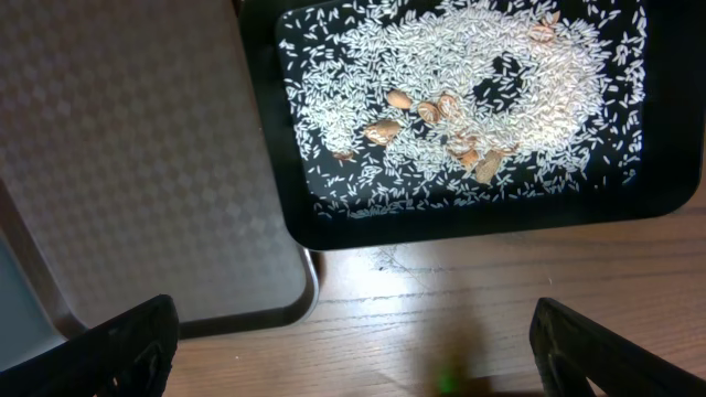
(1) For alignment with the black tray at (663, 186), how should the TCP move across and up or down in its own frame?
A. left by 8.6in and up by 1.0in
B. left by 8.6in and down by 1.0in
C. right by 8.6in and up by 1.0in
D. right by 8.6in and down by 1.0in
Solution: D. right by 8.6in and down by 1.0in
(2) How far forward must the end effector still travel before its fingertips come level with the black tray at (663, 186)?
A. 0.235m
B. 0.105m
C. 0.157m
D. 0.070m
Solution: C. 0.157m
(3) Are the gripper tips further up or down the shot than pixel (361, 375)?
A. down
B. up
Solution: B. up
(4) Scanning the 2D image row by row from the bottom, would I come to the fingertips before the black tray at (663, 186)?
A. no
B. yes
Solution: B. yes
